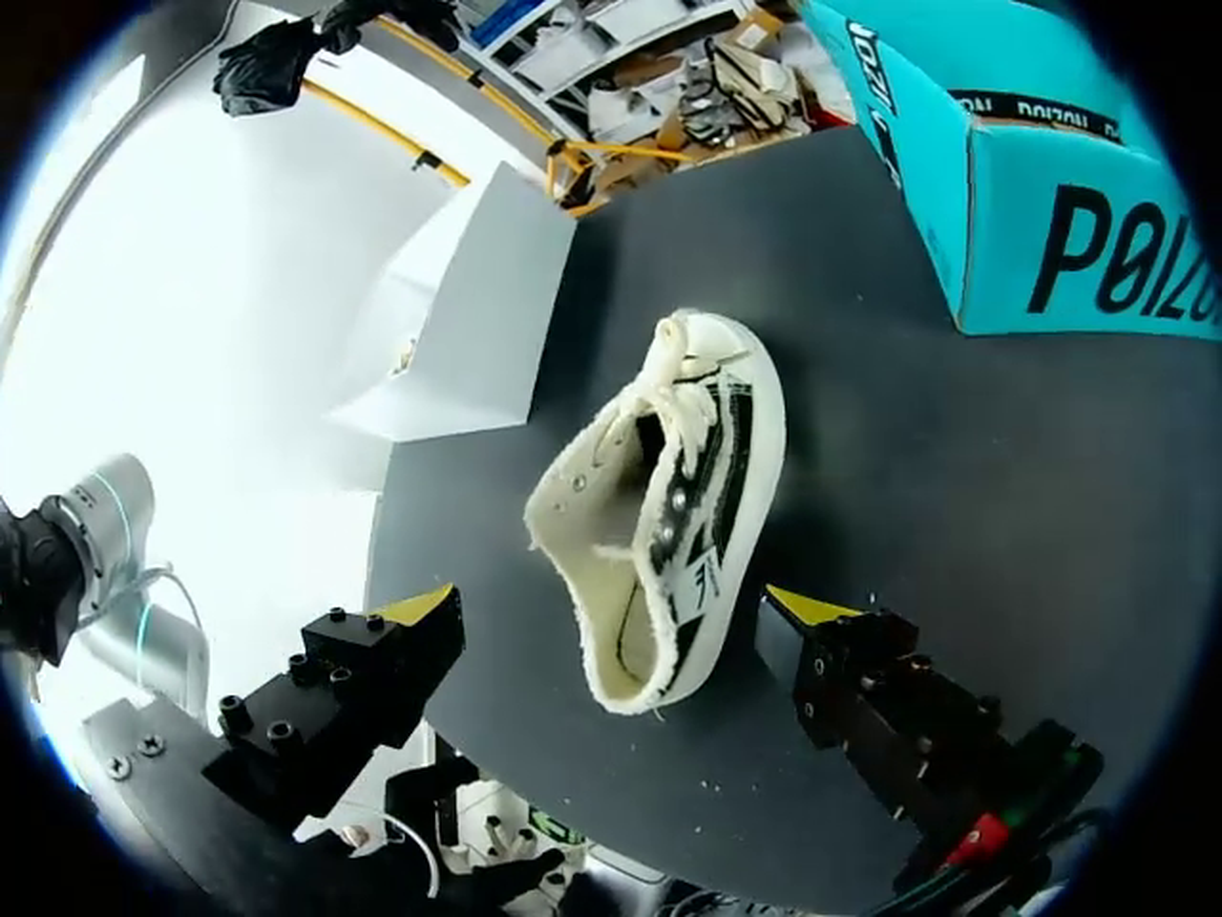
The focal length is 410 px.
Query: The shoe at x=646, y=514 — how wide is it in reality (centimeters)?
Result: 12.7 cm
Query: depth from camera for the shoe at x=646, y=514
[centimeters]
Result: 17.2 cm
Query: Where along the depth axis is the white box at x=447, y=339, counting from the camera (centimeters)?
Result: 33.7 cm
